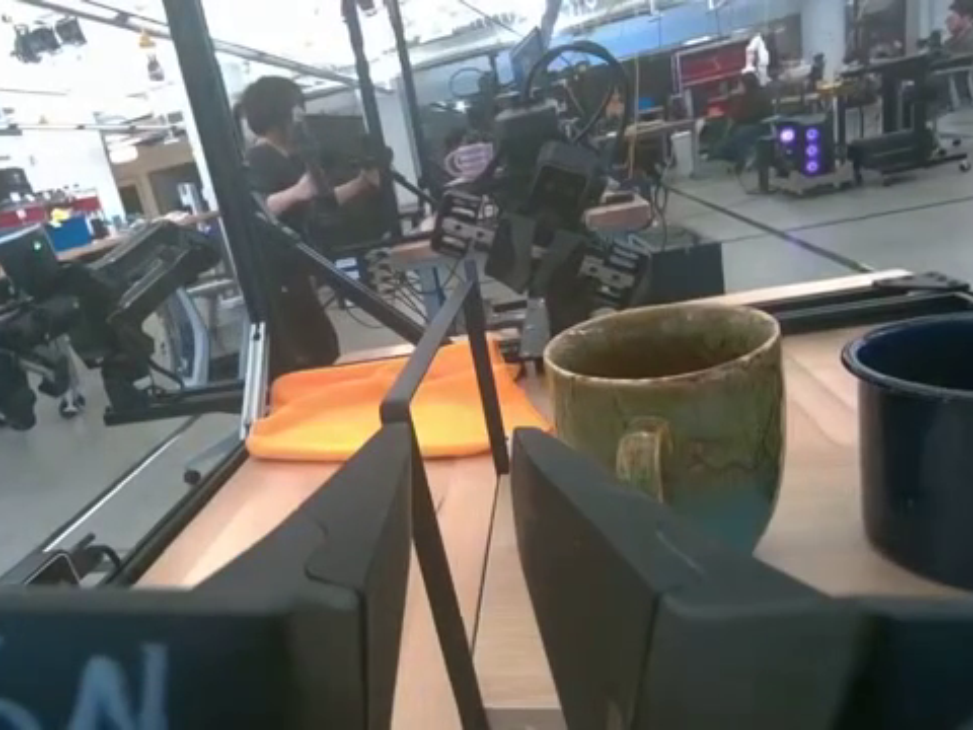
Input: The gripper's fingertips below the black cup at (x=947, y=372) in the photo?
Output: Yes
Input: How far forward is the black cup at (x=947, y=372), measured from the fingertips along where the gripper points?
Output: 18.7 centimeters
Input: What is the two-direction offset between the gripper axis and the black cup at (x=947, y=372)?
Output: Right: 24.7 centimeters; down: 5.7 centimeters
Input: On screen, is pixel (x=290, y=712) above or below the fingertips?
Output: Below
